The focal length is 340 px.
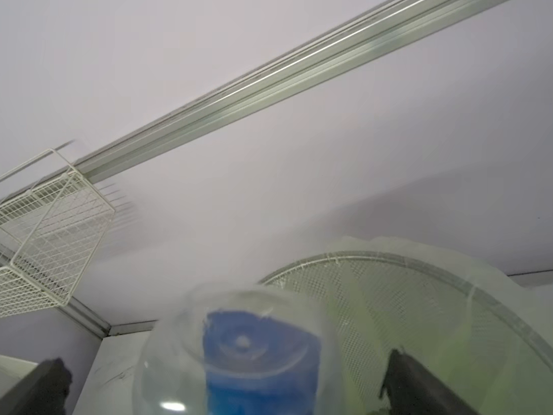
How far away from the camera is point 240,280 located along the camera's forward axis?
2.106 ft

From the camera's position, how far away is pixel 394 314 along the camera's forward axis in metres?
0.327

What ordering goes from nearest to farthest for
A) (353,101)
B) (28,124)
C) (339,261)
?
(339,261), (353,101), (28,124)

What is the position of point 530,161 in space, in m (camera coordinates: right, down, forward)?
(0.272, -0.050, 0.421)

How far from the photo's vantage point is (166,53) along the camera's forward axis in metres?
0.346

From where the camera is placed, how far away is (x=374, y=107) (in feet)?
1.280

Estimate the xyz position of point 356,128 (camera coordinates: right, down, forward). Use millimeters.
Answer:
(90, -87, 411)

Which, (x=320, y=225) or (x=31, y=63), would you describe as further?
(x=320, y=225)

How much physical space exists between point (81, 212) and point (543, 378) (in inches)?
22.31

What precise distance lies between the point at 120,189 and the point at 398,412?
0.491 metres

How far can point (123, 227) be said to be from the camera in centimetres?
56.6

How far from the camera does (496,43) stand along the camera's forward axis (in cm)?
34.0

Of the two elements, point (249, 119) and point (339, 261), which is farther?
point (249, 119)

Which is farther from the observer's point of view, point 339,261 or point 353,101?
point 353,101

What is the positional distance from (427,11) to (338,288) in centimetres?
23.6

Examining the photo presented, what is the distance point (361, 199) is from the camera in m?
0.488

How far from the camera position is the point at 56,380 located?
0.086 m

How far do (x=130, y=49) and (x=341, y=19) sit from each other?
220mm

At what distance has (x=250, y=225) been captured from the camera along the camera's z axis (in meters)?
0.542

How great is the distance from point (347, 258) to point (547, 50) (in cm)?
25.6

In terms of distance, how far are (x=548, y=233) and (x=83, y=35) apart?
597 mm

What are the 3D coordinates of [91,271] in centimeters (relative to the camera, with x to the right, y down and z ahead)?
(-39.1, 12.5, 67.2)

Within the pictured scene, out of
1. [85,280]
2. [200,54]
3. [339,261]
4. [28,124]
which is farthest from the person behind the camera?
[85,280]
